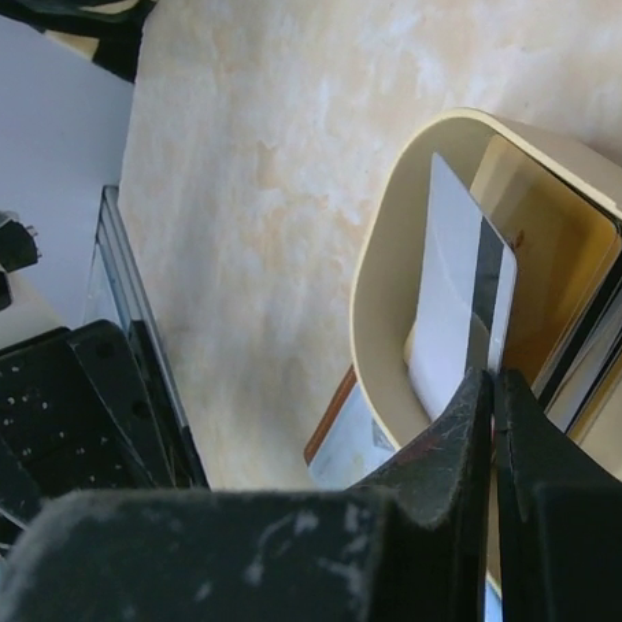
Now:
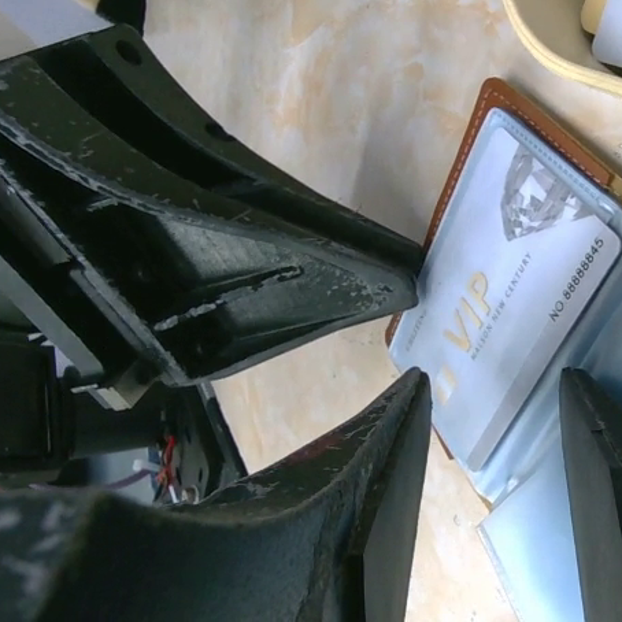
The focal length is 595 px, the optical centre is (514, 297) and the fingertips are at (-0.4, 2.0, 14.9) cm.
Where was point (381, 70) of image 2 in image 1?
[316, 251]
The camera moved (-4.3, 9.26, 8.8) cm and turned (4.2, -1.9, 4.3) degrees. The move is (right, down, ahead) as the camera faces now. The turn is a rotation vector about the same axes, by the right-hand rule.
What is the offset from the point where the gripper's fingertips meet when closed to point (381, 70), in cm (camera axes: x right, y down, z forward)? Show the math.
In image 1: (316, 251)
Lens distortion: small
With the camera's turn undone = (316, 251) rotated by (-4.2, 1.9, -4.3) degrees = (337, 309)
Shift in y = 309 - 70 = 239 px
Pixels from centre = 309 - 297 = 12 px
Depth = (focal length * move down - pixels from centre * move ahead) / shift = (595 * 9.26 - 12 * 8.8) / 239 = (5509.7 - 105.6) / 239 = 5404.1 / 239 = 22.6 cm
Right of the camera = (x - centre x) * depth / focal length = (381 - 514) * 22.6 / 595 = -5.1 cm
Down from the camera = (y - centre y) * depth / focal length = (70 - 297) * 22.6 / 595 = -8.6 cm
Offset = (right, down, depth) - fingertips = (-5.1, -8.6, 22.6) - (-0.4, 2.0, 14.9) = (-4.7, -10.6, 7.7) cm
Between the fingers? no
